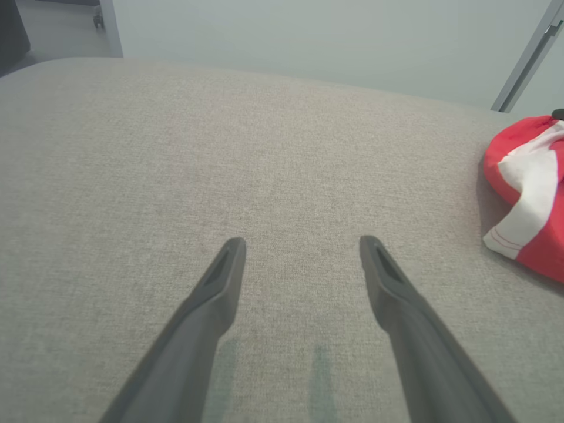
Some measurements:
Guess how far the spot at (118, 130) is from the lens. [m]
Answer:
0.251 m
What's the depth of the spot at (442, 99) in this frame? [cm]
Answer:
73.1 cm
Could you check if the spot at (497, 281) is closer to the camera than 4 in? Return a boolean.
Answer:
false
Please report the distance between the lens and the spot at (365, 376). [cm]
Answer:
14.6 cm
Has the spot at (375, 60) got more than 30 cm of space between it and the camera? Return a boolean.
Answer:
true
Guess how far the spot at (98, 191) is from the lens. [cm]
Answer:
20.1 cm
